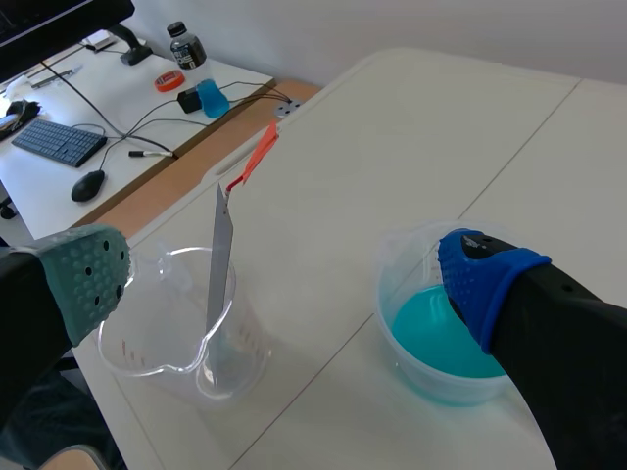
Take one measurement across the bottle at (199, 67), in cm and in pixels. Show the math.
Physical size ≈ 6.0 cm
Opposite edges: (185, 75), (208, 63)
Apparent size = √((208 - 185)² + (75 - 63)²) = 26 px
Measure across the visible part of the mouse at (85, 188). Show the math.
Physical size ≈ 9.6 cm
Opposite edges: (74, 200), (103, 171)
Apparent size = √((103 - 74)² + (200 - 171)²) = 41 px
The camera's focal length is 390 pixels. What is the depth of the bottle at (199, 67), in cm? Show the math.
Depth = focal length · physical size / apparent size = 390 · 6.0 / 26 = 90.0 cm
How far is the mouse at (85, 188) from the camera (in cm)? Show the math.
Depth = focal length · physical size / apparent size = 390 · 9.6 / 41 = 91.3 cm
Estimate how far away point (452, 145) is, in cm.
40.1
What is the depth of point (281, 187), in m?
0.420
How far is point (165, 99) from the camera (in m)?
1.111
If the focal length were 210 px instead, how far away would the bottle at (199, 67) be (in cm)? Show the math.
Depth = focal length · physical size / apparent size = 210 · 6.0 / 26 = 48.5 cm
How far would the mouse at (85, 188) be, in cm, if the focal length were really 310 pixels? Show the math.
Depth = focal length · physical size / apparent size = 310 · 9.6 / 41 = 72.6 cm
